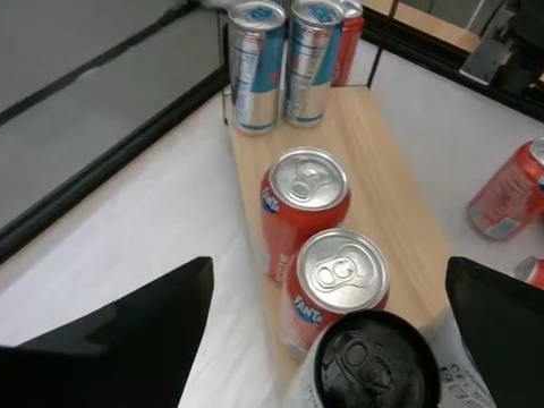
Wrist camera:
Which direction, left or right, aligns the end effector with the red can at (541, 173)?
I'm going with right.
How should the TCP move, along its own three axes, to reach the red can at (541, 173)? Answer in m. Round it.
The hand-frame displacement from the fingertips to the red can at (541, 173) is 0.23 m to the right, 0.03 m down and 0.25 m forward.
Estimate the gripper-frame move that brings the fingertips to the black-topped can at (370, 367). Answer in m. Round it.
The gripper should go 0.02 m to the right, 0.06 m down and 0.02 m forward.
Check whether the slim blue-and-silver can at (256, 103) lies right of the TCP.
No.
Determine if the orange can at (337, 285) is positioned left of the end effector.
No.
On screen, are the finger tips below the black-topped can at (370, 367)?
No.
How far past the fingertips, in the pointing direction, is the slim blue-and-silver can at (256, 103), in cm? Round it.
31 cm along the approach axis.
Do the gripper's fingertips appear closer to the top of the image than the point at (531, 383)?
Yes.
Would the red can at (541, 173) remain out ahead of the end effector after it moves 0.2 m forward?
Yes.
